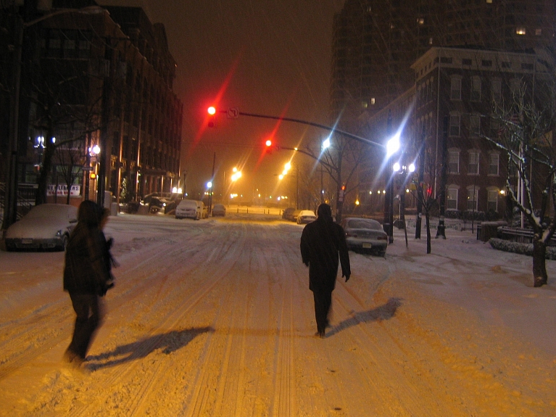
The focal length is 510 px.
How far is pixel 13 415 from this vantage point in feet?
14.4

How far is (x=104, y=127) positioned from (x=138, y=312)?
53.9 feet

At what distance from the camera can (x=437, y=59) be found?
54.2 meters

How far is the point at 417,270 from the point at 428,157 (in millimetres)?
19326

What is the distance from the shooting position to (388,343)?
24.1ft

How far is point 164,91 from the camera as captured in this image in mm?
77301

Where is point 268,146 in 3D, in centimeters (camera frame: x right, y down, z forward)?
(-46, -298, 2477)

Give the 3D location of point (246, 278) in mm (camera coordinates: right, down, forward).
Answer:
(-801, 1790, 13156)

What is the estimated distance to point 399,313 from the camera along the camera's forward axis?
938 centimetres

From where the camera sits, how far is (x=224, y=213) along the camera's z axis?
199ft

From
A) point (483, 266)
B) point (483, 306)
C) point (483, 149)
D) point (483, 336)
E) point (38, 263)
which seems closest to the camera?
point (483, 336)

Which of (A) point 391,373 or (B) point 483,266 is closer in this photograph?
(A) point 391,373

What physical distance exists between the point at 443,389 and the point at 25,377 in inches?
174

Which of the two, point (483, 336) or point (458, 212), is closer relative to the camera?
point (483, 336)

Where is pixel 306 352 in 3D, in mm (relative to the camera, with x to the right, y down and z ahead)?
(375, 1868, 6625)

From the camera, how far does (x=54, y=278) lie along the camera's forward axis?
11567 millimetres

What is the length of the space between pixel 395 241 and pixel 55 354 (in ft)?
76.6

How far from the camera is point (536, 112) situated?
18.1 m

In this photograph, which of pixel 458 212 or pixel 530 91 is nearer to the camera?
pixel 530 91

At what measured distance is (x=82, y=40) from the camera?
159 feet

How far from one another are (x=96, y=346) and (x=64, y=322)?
5.32ft

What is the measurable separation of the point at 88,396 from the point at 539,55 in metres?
20.5

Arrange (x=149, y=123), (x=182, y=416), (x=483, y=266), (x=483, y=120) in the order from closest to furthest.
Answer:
1. (x=182, y=416)
2. (x=483, y=266)
3. (x=483, y=120)
4. (x=149, y=123)
